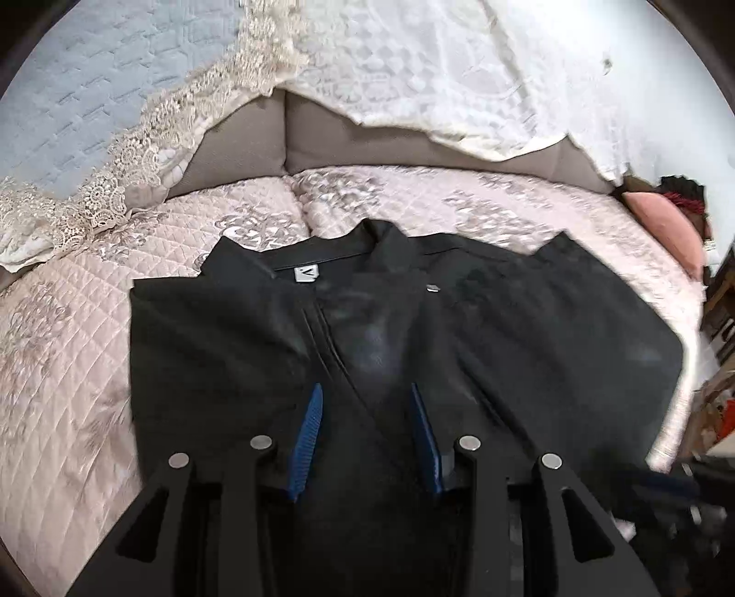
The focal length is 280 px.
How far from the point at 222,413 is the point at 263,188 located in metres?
0.360

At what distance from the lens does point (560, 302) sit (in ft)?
0.636

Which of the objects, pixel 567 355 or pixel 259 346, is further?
pixel 567 355

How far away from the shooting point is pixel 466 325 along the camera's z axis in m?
0.176

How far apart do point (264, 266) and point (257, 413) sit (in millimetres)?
147

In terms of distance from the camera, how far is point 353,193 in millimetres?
363

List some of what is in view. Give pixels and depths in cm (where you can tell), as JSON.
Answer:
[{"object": "cream lace throw", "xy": [460, 78]}, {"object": "pink cushion", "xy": [662, 230]}, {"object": "small white neck label", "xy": [306, 274]}, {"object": "black leather jacket", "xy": [528, 349], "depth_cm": 15.8}, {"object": "pink quilted cover", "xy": [69, 368]}]

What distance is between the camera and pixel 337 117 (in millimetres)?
363

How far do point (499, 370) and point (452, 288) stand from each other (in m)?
0.081

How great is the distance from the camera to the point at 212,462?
70mm

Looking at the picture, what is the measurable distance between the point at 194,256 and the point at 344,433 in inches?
9.37

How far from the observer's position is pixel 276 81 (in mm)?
286

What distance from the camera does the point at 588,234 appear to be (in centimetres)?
38.5

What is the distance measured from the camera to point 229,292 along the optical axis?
12.9 cm

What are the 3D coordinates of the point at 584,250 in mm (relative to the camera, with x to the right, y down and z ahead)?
(240, -68, 232)

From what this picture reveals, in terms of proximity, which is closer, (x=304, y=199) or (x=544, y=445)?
(x=544, y=445)

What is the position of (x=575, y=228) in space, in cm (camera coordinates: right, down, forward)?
(38.3, -15.2, 38.6)

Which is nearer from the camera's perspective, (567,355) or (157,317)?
(157,317)
